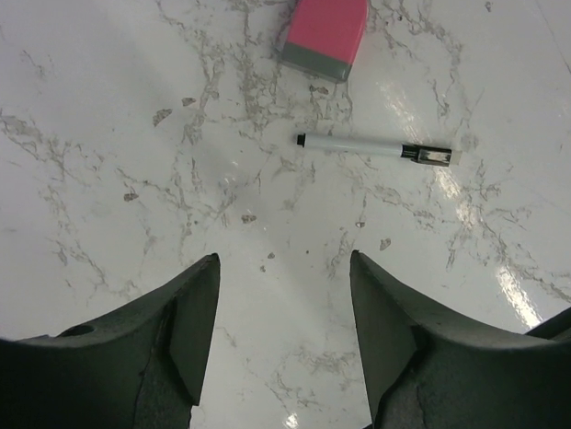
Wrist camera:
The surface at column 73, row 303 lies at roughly 28.0cm from the camera.
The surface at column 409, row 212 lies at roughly 26.6cm from the camera.
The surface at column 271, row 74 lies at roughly 23.8cm from the camera.
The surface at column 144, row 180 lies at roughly 25.5cm from the camera.
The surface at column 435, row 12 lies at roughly 22.9cm from the camera.
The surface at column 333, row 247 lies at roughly 27.2cm from the camera.
